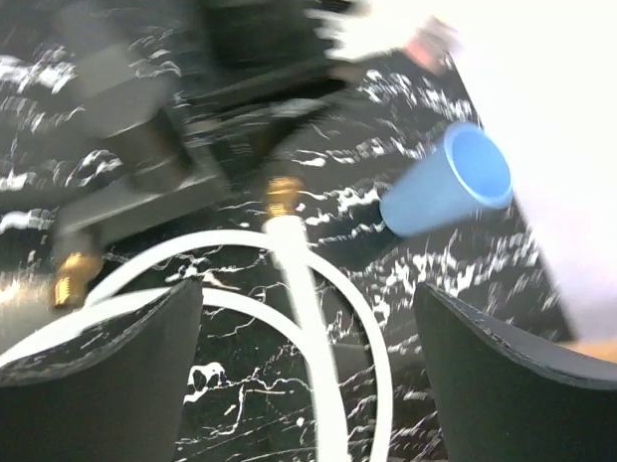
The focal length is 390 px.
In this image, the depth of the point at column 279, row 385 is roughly 13.5 inches.
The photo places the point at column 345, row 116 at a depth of 19.7 inches.
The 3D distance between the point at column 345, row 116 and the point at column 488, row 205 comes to 8.7 inches.
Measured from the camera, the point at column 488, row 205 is 14.2 inches away.
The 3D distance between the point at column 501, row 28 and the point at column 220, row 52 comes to 22.3 inches.
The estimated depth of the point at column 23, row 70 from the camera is 13.6 inches.
